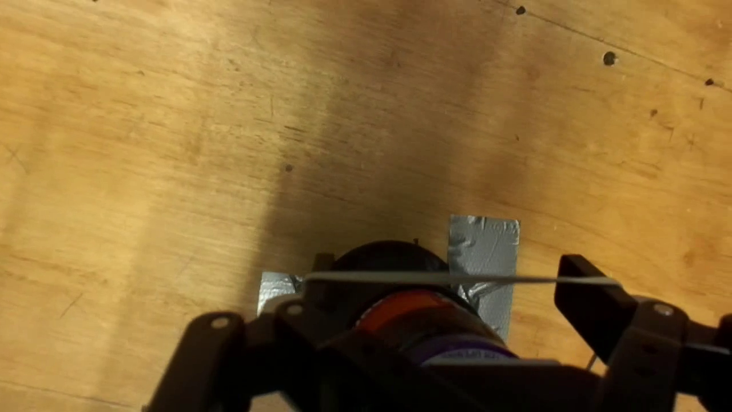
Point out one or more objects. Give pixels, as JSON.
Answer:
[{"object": "pale rubber band", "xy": [401, 278]}]

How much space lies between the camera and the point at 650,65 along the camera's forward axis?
28.2 cm

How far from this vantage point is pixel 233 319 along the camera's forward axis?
109mm

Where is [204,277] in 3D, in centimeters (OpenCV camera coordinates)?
(-9.8, 4.1, 25.2)

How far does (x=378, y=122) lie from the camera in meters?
0.26

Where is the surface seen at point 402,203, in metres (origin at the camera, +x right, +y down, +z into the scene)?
(0.022, -0.003, 0.267)

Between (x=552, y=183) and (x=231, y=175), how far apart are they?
207 millimetres

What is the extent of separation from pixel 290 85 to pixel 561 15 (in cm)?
18.1

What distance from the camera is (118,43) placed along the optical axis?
238 millimetres

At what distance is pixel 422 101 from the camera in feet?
0.87

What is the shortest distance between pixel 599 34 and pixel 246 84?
22.9 cm

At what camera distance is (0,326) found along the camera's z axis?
0.24m

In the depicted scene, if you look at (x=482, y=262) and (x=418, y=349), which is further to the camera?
(x=482, y=262)

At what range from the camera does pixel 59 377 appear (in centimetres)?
24.3

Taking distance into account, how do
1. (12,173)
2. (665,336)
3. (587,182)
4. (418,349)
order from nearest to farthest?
(665,336), (418,349), (12,173), (587,182)

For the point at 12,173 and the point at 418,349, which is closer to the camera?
the point at 418,349

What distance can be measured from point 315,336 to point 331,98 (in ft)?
0.60

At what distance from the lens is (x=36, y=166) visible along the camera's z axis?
0.775 feet
